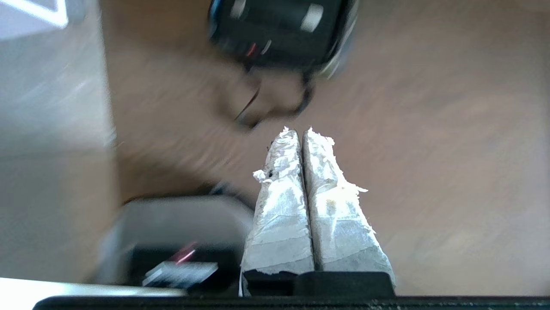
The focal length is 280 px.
Give me the range from the camera to the blurred bag @ [275, 58].
A. 0.592 meters B. 0.323 meters
A
How far off is the spot at pixel [221, 187] from whoever took this picture?
A. 0.500 meters B. 0.801 meters C. 1.283 meters D. 0.313 meters
B
What's the distance to the spot at pixel [135, 150] from the camera position?
A. 0.861 meters B. 3.969 meters C. 1.848 meters D. 8.524 meters
A
